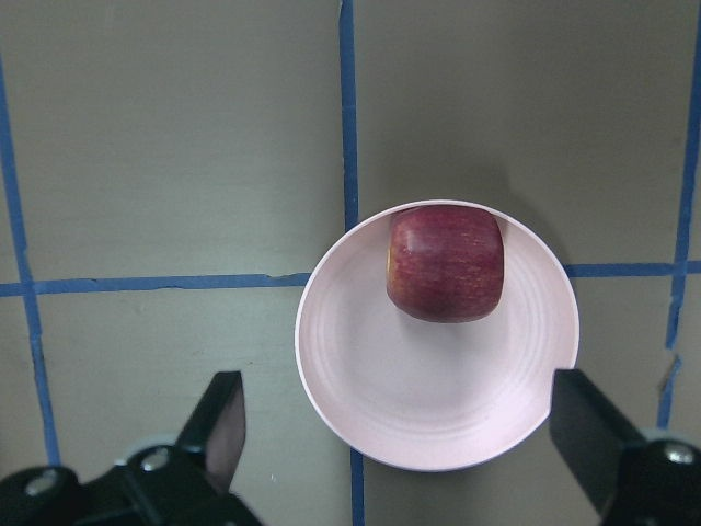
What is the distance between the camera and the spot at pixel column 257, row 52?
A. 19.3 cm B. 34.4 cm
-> B. 34.4 cm
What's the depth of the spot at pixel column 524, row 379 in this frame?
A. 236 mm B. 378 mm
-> B. 378 mm
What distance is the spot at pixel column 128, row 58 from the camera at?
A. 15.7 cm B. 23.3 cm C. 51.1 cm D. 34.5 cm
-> D. 34.5 cm
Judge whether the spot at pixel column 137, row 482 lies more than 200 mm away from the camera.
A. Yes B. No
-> B. No
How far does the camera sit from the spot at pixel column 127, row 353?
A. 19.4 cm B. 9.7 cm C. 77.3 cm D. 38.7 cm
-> D. 38.7 cm
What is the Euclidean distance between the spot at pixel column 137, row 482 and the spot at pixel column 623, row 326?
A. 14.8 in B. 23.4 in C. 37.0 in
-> A. 14.8 in
